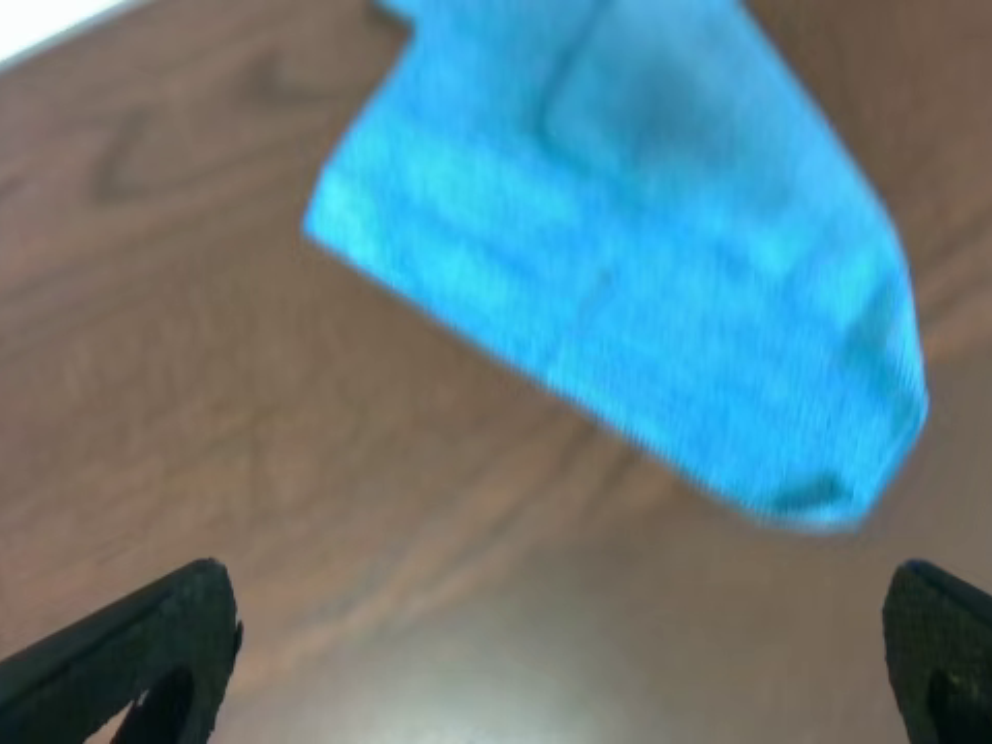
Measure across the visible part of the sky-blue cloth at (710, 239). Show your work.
True size ~ 28.3 cm
Opposite edges: (409, 48), (922, 374)
Size in pixels = sqrt((922 - 409)**2 + (374 - 48)**2) = 608 px
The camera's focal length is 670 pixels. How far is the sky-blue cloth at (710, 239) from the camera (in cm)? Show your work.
Distance = focal length * true size / size in pixels = 670 * 28.3 / 608 = 31.2 cm
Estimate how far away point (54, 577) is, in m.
0.315
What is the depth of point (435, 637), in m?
0.300
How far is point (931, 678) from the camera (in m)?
0.080
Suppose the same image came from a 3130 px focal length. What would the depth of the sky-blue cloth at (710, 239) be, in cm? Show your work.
Distance = focal length * true size / size in pixels = 3130 * 28.3 / 608 = 145.7 cm
